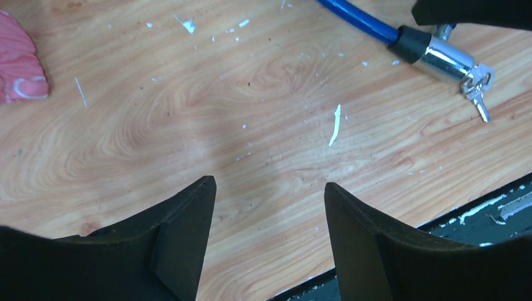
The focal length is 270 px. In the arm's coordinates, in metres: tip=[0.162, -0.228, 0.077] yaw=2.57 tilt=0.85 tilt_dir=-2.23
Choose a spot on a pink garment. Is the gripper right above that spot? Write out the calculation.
Pink garment: pixel (24, 86)
Spot straight below the gripper: (262, 174)
Offset right in the picture ≈ -0.160 m
Offset up in the picture ≈ 0.060 m
Picture right, in the arm's axes = (cos(yaw), sin(yaw)) = (cos(2.57), sin(2.57)) = (-0.841, 0.541)
Picture up, in the arm's axes = (-sin(yaw), cos(yaw)) = (-0.541, -0.841)
Move = offset right × picture right + offset up × picture up = -0.160 × (-0.841, 0.541) + 0.060 × (-0.541, -0.841) = (0.102, -0.137) m
New position = tip + move = (0.162, -0.228) + (0.102, -0.137) = (0.264, -0.365) m
Distance to move = √(0.102² + (-0.137)²) = 0.171 m
Lined up (within 0.02 m)? 0.171 ≥ 0.02, so no
